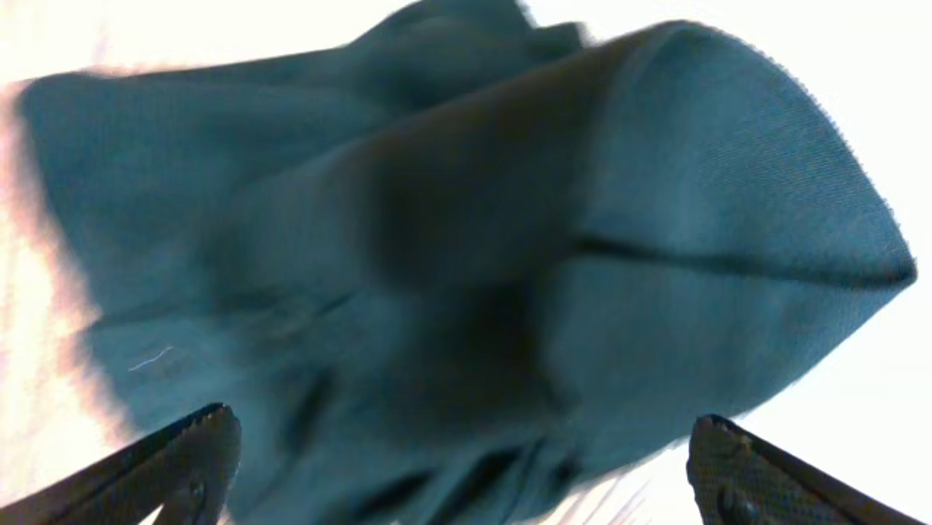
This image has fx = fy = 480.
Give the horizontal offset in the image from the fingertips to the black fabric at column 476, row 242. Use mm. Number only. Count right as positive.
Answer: 4
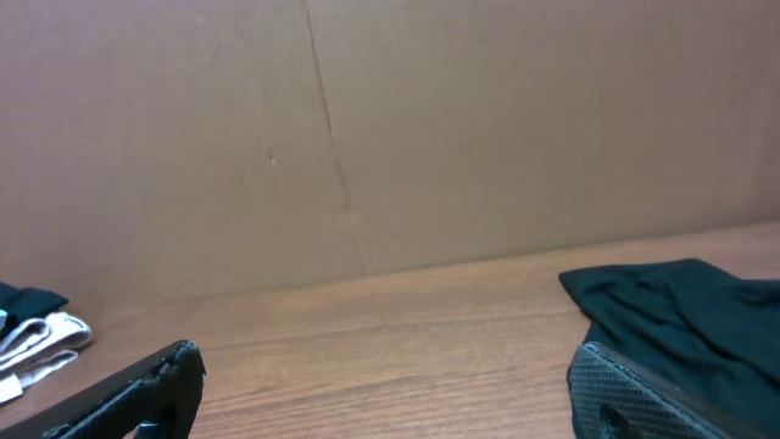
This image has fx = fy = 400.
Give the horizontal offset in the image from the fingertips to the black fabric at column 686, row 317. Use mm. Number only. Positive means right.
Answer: 297
